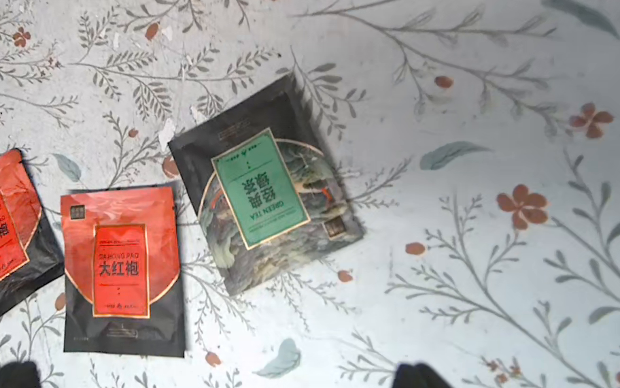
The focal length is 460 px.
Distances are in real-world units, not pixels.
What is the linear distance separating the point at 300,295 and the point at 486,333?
0.087 m

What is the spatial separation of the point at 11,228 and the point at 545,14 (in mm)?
324

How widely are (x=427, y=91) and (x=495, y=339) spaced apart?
113 mm

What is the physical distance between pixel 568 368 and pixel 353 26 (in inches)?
6.97

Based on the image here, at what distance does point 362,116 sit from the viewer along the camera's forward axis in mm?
249

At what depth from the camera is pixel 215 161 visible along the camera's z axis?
0.843 feet

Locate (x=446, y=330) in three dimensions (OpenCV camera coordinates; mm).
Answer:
(61, 58, 246)

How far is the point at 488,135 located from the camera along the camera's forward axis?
0.241 metres

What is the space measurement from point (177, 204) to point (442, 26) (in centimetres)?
17.1

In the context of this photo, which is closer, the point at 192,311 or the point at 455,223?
the point at 455,223

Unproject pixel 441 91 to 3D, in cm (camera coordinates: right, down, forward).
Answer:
(6.4, -5.0, 24.3)

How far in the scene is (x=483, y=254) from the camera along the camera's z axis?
24.3 centimetres

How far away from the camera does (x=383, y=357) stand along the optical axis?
0.821ft

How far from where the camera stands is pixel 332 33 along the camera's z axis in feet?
0.818

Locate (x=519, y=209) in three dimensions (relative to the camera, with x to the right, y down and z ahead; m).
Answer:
(0.094, 0.004, 0.240)

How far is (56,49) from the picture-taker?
27.3 centimetres

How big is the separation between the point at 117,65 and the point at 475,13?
8.08 inches

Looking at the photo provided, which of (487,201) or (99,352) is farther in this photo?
(99,352)

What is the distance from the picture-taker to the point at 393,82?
246 mm

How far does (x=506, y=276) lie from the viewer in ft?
0.792

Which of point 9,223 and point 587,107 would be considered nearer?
point 587,107
